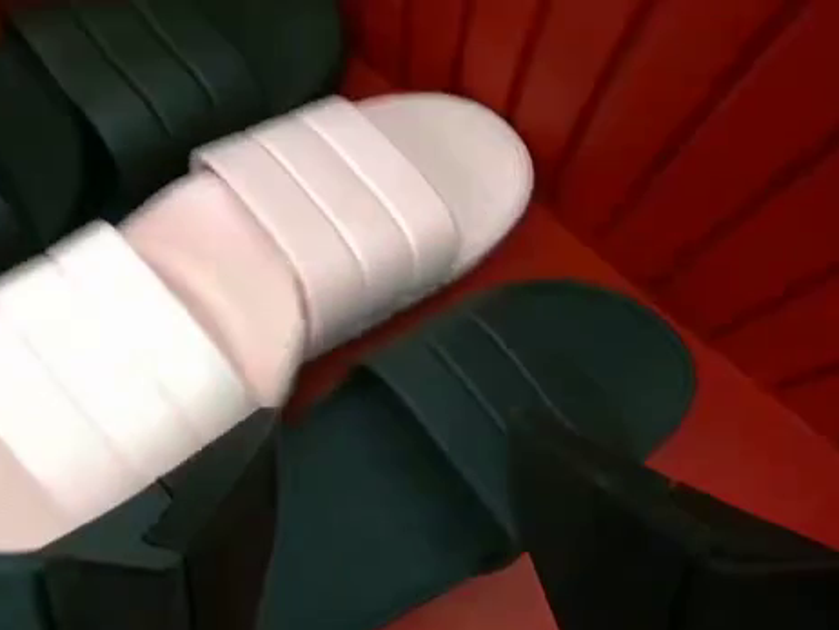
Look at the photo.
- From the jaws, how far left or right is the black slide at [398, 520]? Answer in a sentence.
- Centering the tool tip on the black slide at [398, 520] calls for a sideways translation of 10 mm to the right.
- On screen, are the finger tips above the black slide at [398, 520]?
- Yes.
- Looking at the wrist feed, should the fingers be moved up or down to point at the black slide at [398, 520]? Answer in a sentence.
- In the wrist camera frame, the gripper points at the black slide at [398, 520] by going down.
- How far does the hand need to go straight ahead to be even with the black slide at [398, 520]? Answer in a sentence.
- Projected onto the approach axis, the distance from the fingertips to the black slide at [398, 520] comes to 63 mm.
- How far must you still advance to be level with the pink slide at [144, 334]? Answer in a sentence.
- Along the tool axis, the pink slide at [144, 334] sits beyond the tool tip by 79 mm.
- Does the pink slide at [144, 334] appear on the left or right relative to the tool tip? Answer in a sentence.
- In this image, the pink slide at [144, 334] sits on the gripper's left.
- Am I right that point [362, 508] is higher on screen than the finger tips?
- No.
